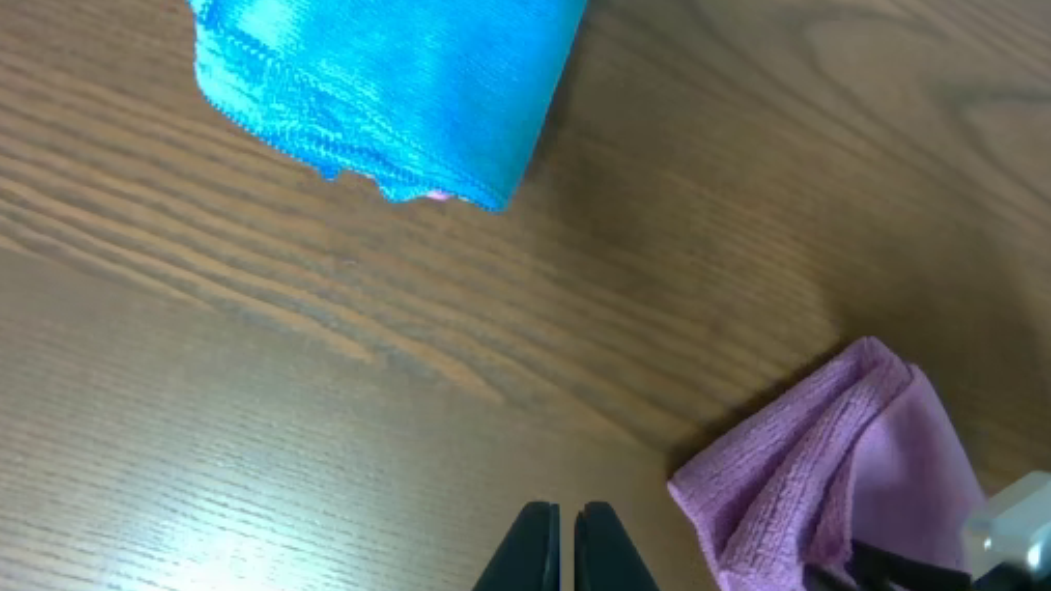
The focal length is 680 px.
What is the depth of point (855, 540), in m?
0.307
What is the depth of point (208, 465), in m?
0.300
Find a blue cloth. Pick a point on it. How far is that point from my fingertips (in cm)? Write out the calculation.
Where the fingertips would meet: at (557, 533), depth ≈ 9.5 cm
Blue cloth: at (388, 25), depth ≈ 24.4 cm
Ahead = object depth - fingertip depth = 24.4 - 9.5 = 14.9 cm
Right of the fingertips ≈ -6.3 cm
Down from the fingertips ≈ -13.2 cm
Straight-line distance = √(ahead² + right² + down²) = √(14.9² + (-6.3)² + (-13.2)²) = 20.9 cm
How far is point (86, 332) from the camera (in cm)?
29.4
